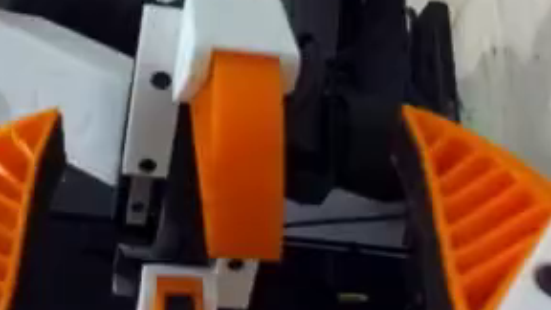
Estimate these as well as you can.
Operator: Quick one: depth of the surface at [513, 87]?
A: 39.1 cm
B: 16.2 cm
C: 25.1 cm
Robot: A
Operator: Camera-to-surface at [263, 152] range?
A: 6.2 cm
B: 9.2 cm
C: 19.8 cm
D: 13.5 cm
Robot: C
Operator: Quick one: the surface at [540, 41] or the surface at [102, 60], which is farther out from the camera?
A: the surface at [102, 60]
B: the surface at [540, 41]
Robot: B
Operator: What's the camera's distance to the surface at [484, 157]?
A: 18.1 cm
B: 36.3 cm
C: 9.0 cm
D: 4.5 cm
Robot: A
